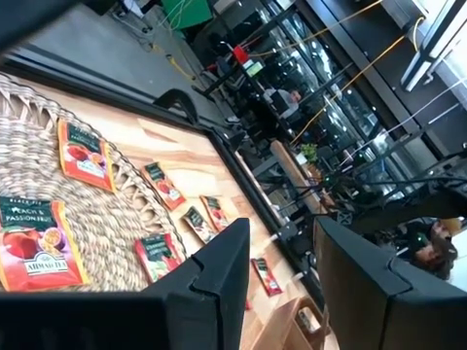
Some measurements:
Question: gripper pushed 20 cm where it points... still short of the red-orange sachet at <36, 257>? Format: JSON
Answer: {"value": false}

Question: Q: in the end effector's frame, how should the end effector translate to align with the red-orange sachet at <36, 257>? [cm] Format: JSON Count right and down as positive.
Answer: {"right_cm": -16.7, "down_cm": 7.3}

